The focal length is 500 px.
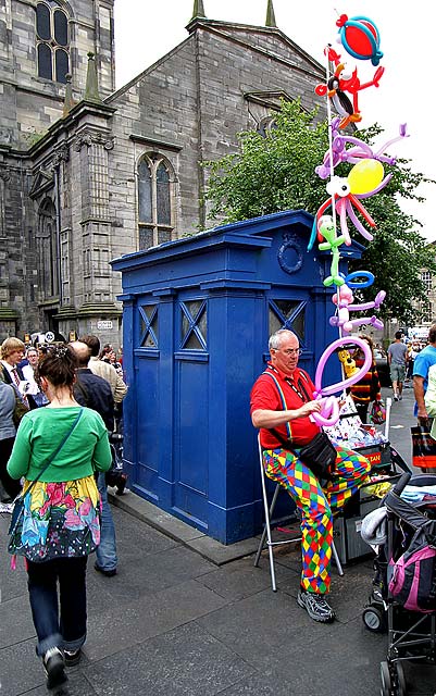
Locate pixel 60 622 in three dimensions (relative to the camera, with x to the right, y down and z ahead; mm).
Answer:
(-890, 1550, 2846)

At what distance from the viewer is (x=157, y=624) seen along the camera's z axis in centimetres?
322

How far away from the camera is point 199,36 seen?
18.2 m

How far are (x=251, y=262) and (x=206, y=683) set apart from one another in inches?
120

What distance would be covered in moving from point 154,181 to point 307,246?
14073 millimetres

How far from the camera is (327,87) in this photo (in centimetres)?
434

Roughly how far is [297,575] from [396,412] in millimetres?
9017

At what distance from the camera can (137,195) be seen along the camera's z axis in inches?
664

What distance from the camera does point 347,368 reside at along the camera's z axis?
5633 millimetres

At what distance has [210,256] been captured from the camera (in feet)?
14.5

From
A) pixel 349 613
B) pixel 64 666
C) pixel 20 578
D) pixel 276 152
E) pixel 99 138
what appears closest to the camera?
pixel 64 666

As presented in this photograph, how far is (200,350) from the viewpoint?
4.67 metres

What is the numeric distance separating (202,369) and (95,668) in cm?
248

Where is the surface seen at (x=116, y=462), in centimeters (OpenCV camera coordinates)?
(-104, 118, 517)

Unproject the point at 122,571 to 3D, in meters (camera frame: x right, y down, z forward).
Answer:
(-0.76, 1.77, 4.00)

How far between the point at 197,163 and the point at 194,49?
4.04 m

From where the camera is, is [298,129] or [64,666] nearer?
[64,666]

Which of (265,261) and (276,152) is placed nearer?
(265,261)

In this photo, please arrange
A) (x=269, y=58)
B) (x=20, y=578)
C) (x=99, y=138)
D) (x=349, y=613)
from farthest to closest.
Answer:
(x=269, y=58)
(x=99, y=138)
(x=20, y=578)
(x=349, y=613)

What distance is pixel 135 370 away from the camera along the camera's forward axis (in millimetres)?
5844

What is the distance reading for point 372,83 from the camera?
14.2 feet

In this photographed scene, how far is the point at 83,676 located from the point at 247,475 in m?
2.05

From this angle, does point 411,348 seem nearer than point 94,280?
No
